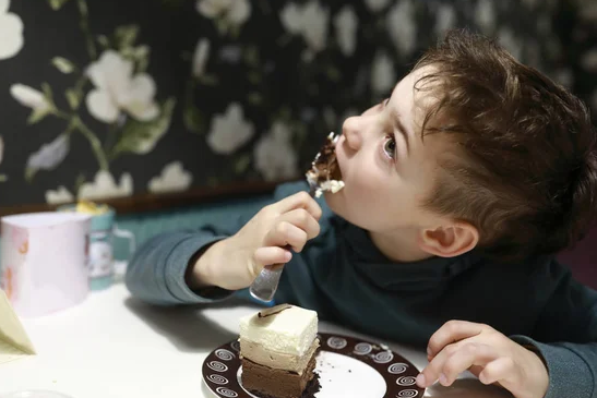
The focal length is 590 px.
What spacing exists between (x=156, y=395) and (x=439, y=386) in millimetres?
361

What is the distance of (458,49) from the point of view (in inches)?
31.4

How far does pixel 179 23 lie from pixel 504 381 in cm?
87

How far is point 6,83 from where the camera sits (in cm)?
97

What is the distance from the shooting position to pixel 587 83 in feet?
6.65

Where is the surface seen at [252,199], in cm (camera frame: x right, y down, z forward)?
(-11, 0, 135)

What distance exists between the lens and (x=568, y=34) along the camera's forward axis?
2095mm

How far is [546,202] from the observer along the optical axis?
777 mm

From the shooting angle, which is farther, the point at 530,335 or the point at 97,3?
the point at 97,3

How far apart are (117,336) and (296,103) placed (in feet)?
2.43

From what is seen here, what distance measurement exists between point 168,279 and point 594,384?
0.58 m

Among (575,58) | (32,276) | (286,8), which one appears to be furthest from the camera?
(575,58)

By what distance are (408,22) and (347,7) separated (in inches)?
9.5

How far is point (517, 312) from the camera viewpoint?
86 cm

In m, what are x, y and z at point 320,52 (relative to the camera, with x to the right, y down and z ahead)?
(0.05, -0.36, 1.43)

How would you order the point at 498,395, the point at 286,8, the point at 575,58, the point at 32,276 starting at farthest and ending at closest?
1. the point at 575,58
2. the point at 286,8
3. the point at 32,276
4. the point at 498,395

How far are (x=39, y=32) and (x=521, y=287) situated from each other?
88cm

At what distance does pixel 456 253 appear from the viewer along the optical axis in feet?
2.70

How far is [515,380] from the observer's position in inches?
27.3

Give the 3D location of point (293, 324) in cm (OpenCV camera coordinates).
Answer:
(-1, 15, 69)

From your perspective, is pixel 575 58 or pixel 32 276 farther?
pixel 575 58

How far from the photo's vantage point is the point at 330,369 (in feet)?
2.57

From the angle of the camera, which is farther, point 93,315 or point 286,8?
point 286,8
